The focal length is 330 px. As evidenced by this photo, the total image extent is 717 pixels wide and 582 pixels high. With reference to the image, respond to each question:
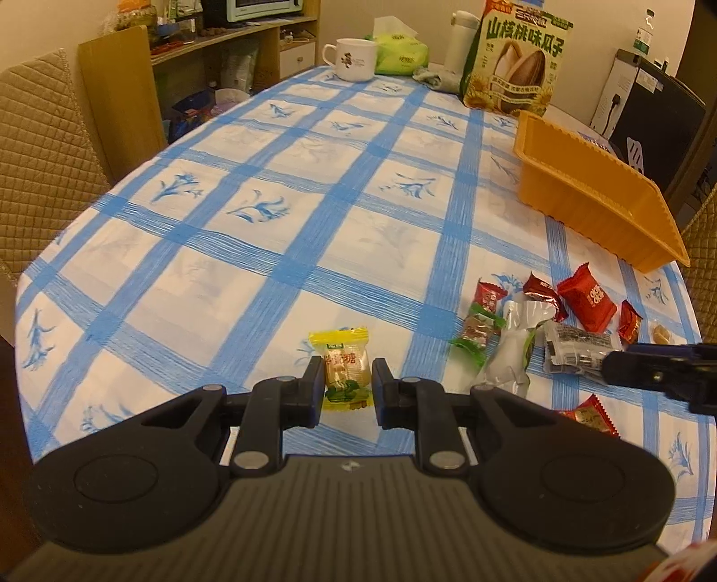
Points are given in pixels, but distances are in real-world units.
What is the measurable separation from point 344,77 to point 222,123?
288 mm

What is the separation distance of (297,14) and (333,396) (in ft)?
5.11

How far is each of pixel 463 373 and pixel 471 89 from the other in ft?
1.82

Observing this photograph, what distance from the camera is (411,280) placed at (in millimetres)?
267

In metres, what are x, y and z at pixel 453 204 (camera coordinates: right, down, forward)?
(0.111, -0.084, 0.340)

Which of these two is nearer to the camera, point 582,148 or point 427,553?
point 427,553

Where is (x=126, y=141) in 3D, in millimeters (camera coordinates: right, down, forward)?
(-697, -440, 801)

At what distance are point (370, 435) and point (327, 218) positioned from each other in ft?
0.64

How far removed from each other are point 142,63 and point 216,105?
451 mm

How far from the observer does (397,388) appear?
0.10 metres

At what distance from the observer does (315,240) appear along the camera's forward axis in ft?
0.94

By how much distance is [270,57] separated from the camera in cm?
104.0

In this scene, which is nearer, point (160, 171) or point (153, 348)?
point (153, 348)

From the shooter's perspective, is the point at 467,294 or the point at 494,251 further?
the point at 494,251

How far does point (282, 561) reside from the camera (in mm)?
35

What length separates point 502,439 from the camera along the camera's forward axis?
0.208 ft

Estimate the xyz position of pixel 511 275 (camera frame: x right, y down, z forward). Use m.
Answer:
(0.148, -0.007, 0.283)

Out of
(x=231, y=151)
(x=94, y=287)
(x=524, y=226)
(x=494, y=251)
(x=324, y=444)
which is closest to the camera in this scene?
(x=324, y=444)

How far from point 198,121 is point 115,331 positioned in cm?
96.9

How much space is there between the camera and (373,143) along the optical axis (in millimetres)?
409

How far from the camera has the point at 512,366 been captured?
19.6 centimetres

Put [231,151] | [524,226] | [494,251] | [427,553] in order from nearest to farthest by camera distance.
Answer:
1. [427,553]
2. [494,251]
3. [524,226]
4. [231,151]

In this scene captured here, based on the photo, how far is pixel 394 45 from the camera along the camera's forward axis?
600 millimetres
